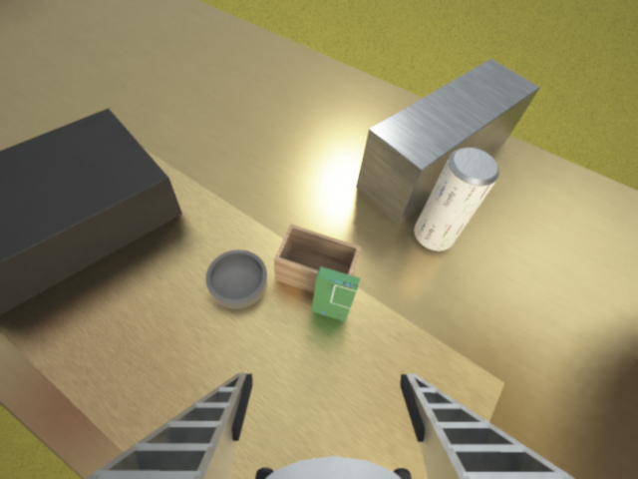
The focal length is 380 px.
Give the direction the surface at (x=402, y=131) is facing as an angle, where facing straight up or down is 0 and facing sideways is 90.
0°.

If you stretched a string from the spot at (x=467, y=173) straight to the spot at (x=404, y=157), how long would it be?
76 mm.

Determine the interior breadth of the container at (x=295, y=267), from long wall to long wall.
42 mm.

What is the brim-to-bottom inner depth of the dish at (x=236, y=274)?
12 mm.

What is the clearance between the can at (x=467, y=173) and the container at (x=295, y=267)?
93 mm.

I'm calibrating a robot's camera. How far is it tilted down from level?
57°.

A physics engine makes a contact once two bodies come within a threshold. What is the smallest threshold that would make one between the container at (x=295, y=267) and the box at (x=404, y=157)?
91 mm.

